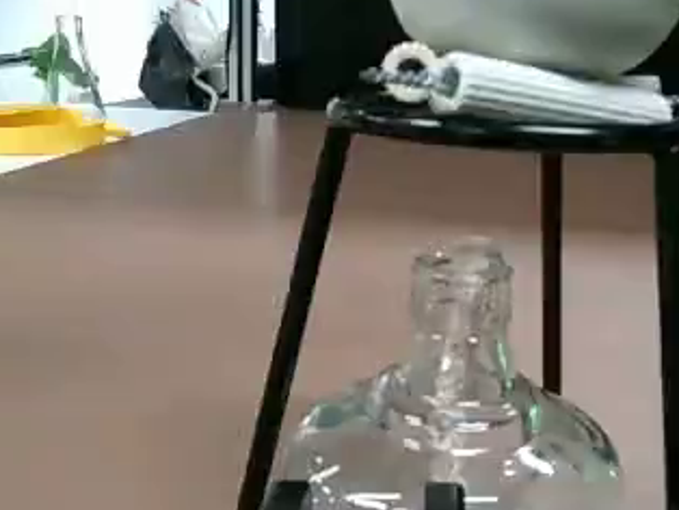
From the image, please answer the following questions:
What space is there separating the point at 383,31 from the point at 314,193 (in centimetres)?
120.1

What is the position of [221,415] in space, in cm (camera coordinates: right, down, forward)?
(-4.3, 6.0, 31.6)

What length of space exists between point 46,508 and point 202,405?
0.079 meters

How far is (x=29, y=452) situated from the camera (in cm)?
28.9

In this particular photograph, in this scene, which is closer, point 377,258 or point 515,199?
point 377,258

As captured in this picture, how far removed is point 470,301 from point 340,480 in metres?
0.047

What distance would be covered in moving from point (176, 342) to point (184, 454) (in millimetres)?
105

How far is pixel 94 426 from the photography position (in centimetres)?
30.6

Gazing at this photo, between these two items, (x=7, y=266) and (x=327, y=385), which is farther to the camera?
(x=7, y=266)

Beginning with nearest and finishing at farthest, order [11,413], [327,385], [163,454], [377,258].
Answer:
[163,454] < [11,413] < [327,385] < [377,258]

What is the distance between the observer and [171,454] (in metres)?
0.287

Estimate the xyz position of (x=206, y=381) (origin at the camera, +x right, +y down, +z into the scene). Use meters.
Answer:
(-0.053, 0.051, 0.347)

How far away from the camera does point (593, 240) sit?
58.2 centimetres

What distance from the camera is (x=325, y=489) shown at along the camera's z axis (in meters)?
0.178

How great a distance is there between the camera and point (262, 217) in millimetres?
629

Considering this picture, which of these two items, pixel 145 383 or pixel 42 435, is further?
pixel 145 383

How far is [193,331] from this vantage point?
402 millimetres

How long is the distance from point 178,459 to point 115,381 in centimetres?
7.4

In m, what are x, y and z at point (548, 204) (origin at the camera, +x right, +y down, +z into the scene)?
(0.059, -0.014, 0.233)

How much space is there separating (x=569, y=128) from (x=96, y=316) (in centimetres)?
32.2

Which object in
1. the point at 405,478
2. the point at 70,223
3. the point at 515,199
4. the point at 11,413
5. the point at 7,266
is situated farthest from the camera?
the point at 515,199

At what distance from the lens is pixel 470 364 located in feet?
0.584

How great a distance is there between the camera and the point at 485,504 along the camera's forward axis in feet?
0.546
